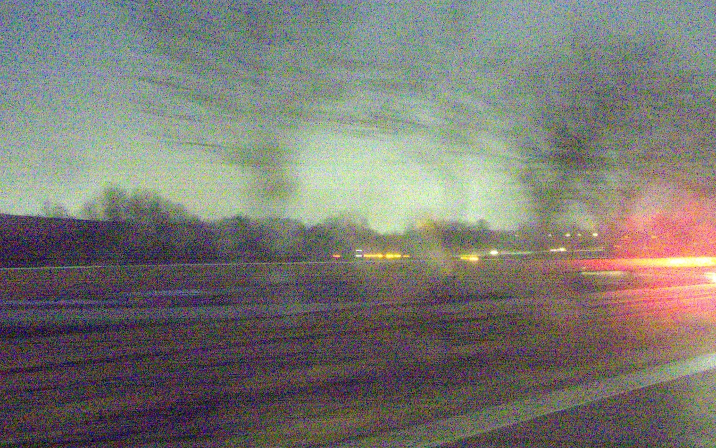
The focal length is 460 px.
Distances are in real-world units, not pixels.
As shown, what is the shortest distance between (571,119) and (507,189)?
4.78 meters

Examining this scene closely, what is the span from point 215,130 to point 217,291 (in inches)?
252

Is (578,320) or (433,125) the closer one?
(578,320)

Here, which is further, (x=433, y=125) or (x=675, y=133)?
(x=675, y=133)

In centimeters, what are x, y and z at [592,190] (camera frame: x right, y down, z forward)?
(871, -121, 1805)

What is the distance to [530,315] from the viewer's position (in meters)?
5.52

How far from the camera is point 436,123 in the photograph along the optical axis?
37.9 feet

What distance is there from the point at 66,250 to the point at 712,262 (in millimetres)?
63440

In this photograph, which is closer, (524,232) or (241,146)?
(241,146)

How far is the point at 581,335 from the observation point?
662 centimetres

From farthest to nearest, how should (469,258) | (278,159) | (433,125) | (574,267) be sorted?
1. (433,125)
2. (278,159)
3. (574,267)
4. (469,258)

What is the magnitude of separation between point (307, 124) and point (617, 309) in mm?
5393

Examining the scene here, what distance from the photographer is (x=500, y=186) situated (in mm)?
17770

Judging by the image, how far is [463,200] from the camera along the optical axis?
1115 cm

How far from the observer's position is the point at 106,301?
10.7ft

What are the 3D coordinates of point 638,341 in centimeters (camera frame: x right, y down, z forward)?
(377, 152, 653)

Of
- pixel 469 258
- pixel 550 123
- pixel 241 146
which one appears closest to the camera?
pixel 469 258

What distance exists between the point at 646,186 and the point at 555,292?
49.4ft

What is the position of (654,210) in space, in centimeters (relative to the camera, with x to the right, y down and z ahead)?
(1094, -48, 1807)

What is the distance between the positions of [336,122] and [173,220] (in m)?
50.6

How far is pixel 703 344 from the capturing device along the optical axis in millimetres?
6497

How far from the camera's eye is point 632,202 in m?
18.3

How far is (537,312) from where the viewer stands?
18.4 feet
